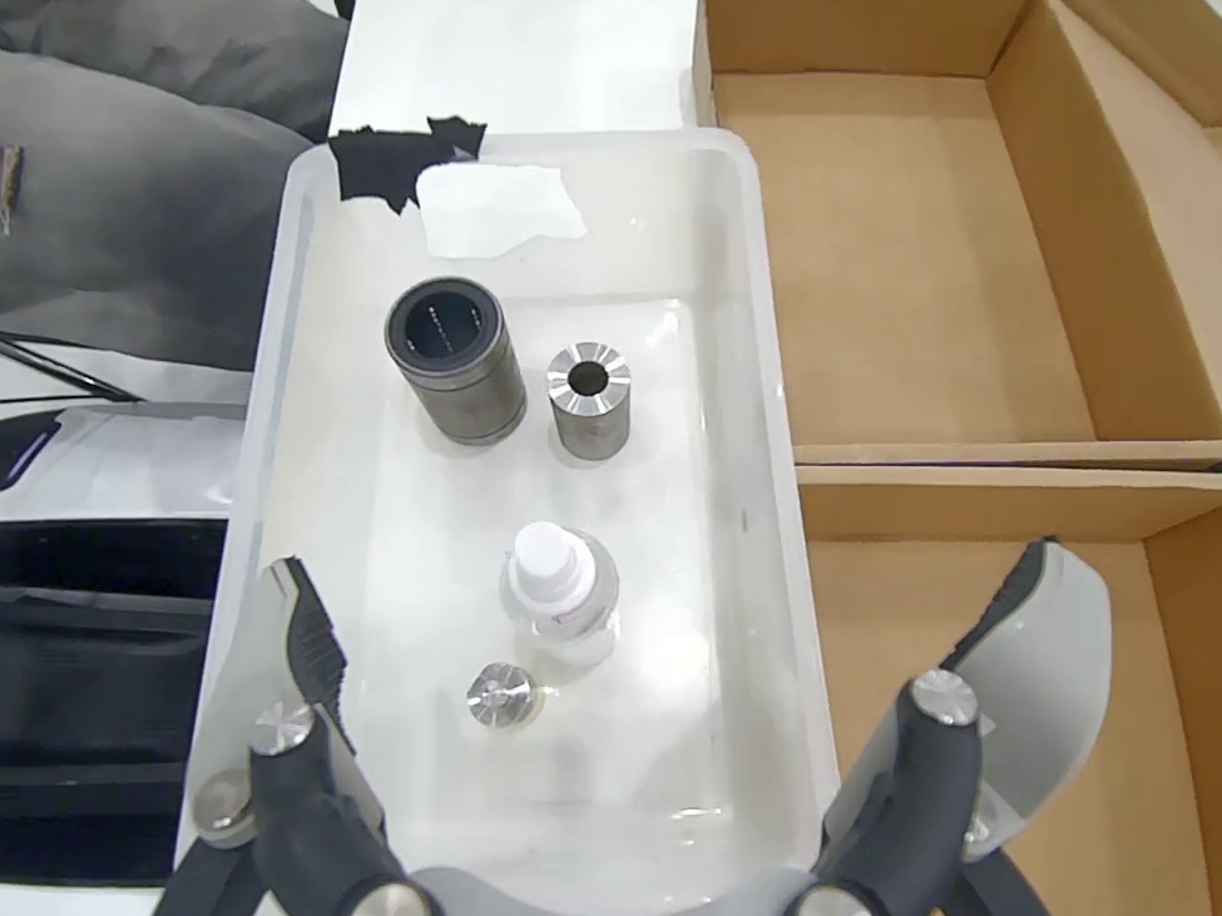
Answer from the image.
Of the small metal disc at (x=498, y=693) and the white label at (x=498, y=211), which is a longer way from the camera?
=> white label
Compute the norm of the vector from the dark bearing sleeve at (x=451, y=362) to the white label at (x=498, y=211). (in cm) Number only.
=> 8.8
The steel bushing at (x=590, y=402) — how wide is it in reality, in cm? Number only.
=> 3.5
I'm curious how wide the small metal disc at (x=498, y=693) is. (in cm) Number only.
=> 2.8
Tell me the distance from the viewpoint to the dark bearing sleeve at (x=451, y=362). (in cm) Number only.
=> 24.9
